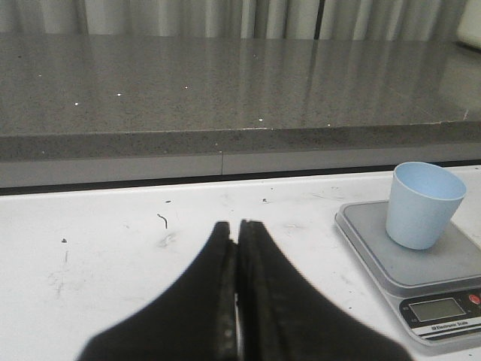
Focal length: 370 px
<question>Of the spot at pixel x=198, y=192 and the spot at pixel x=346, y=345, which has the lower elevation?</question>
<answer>the spot at pixel x=198, y=192</answer>
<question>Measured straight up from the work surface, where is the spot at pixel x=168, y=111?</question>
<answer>about 3.7in</answer>
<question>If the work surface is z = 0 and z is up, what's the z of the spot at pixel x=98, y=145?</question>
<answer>about 2.9in</answer>
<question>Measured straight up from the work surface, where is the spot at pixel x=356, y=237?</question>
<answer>about 1.4in</answer>
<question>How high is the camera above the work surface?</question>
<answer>about 13.0in</answer>
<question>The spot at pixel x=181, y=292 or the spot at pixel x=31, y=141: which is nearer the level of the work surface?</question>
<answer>the spot at pixel x=31, y=141</answer>
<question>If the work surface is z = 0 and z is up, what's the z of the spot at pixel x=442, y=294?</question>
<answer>about 0.9in</answer>
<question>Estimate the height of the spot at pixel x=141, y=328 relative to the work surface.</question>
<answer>about 10.8in</answer>
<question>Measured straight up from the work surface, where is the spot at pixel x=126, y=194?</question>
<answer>about 0.0in</answer>
